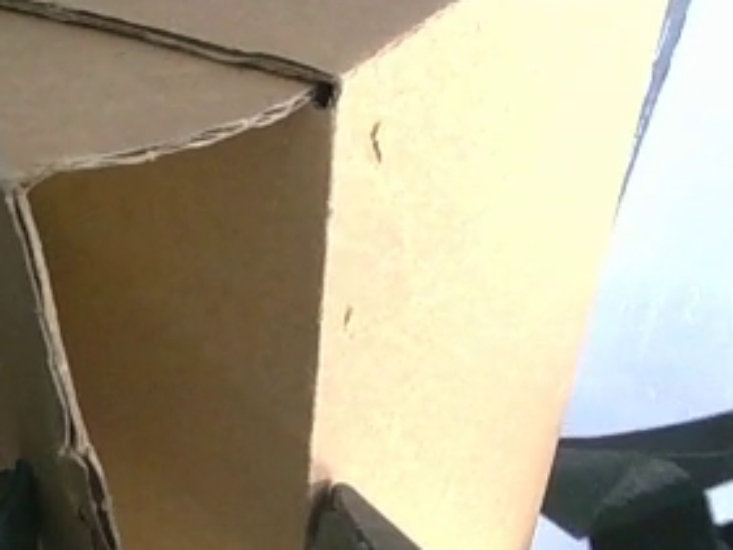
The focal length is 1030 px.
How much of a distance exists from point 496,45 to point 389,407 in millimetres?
53

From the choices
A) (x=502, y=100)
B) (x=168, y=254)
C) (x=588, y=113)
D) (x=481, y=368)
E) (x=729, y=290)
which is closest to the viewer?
(x=168, y=254)

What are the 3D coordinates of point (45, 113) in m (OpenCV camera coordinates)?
(-0.033, -0.017, 0.104)

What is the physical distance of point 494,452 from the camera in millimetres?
242

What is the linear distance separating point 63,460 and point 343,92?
0.053m

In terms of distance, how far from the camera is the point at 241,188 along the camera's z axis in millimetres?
113

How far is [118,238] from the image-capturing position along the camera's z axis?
0.121 meters

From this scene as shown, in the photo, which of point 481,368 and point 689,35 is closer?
point 481,368

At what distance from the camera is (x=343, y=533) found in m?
0.120

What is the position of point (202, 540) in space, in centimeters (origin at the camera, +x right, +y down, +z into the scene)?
(-2.3, 3.7, 13.9)

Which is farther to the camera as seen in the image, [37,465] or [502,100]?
[502,100]

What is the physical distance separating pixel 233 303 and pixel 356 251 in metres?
0.016

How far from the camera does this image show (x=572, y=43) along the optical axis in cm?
19.2

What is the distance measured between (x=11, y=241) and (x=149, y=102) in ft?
0.069

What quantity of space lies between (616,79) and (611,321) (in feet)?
1.831

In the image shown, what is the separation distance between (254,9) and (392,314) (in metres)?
0.044

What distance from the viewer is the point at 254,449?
0.129 meters

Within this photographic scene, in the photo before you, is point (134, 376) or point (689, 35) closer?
point (134, 376)

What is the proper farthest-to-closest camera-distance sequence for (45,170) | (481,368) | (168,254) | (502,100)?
(481,368), (502,100), (168,254), (45,170)

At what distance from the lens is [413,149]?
0.431 ft

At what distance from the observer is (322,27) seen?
0.119 m

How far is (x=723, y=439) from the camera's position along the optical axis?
0.423 metres

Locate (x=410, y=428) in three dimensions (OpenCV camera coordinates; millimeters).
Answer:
(7, 25, 168)
